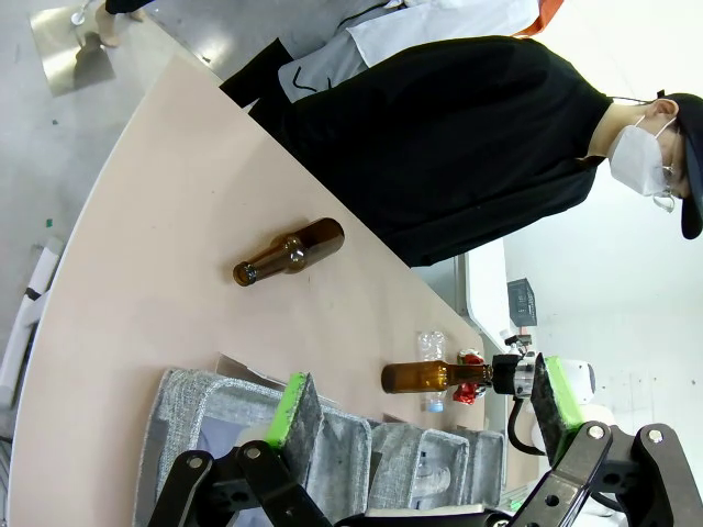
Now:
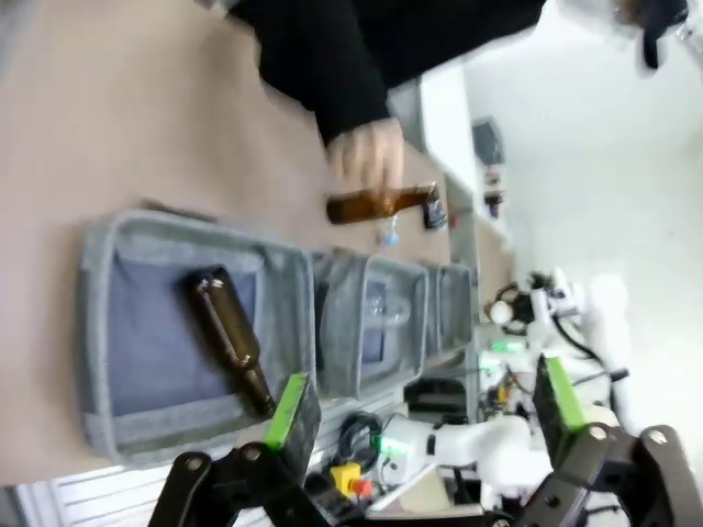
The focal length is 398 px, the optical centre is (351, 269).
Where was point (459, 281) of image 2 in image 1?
[492, 448]
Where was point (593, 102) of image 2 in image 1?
[624, 258]
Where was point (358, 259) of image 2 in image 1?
[413, 431]
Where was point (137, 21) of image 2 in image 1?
[231, 174]
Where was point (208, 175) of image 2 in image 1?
[282, 340]
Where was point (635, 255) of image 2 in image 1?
[660, 407]
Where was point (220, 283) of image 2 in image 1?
hidden
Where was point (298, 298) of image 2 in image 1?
[354, 467]
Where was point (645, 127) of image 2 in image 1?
[672, 278]
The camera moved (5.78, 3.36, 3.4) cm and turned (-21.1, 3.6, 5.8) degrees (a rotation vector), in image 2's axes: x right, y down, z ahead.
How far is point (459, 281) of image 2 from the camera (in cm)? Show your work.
Same point in image 1: (492, 448)
Lens distortion: too large to triangulate
Depth by eye ≈ 110.2 cm
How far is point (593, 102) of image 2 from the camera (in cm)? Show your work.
Same point in image 1: (624, 258)
Lens distortion: too large to triangulate
Depth by eye ≈ 260.0 cm
